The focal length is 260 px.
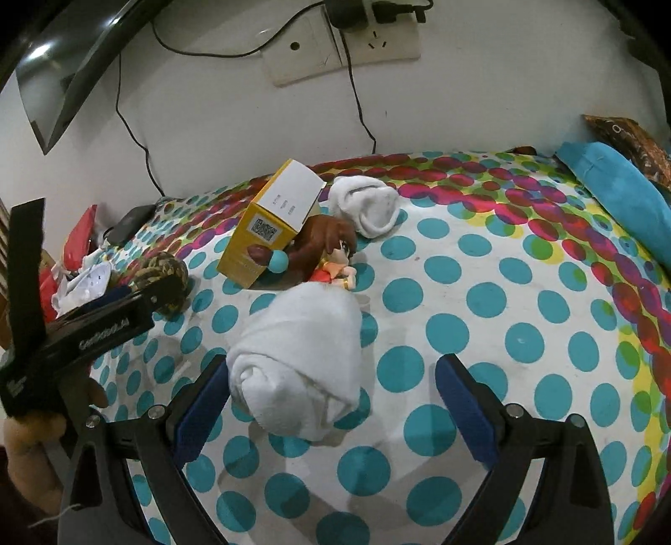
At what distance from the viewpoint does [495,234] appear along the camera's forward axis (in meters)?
0.16

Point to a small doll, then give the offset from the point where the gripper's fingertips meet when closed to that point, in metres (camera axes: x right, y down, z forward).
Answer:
(331,256), offset (-0.003, -0.052, 0.011)

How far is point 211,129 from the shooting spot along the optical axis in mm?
288

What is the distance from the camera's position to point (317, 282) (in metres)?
0.11

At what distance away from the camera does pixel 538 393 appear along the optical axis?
0.286 ft

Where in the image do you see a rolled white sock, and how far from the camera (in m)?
[300,356], 0.088 m

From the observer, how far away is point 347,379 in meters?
0.10

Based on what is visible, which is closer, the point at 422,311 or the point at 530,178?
the point at 422,311

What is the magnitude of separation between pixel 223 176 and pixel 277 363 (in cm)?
36.2

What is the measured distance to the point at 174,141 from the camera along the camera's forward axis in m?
0.31

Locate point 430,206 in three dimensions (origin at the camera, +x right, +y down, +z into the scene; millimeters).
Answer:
(78, -65, 194)

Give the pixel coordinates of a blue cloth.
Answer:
(625,189)

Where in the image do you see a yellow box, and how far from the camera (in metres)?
(273, 224), 0.127 metres

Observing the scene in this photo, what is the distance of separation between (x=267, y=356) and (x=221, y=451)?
0.272 ft

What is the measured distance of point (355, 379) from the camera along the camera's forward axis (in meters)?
0.10

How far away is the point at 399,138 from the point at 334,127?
78mm

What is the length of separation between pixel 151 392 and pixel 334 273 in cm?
16.6

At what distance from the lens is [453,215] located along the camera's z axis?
17.9cm

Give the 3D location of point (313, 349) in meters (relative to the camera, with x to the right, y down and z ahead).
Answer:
(-0.008, 0.024, 0.092)

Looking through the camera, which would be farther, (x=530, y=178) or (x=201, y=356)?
(x=530, y=178)

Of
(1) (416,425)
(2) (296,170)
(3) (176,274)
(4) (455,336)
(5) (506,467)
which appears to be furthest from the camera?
(3) (176,274)
